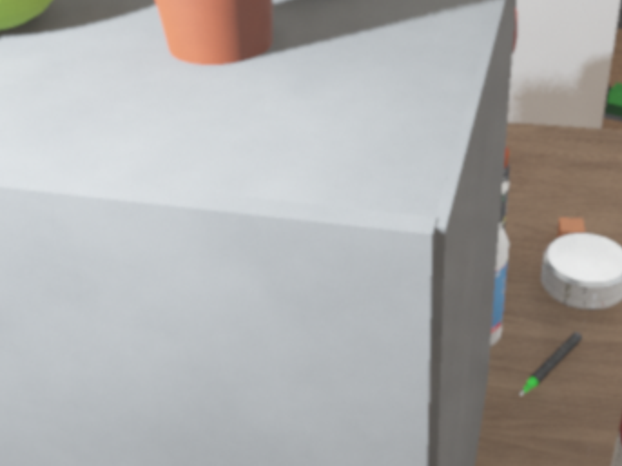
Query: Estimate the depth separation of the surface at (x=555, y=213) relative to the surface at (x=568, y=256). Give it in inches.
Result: 4.8 inches.
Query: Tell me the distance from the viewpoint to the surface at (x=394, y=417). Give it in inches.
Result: 12.2 inches.
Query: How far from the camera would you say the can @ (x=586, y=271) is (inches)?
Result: 30.9 inches.
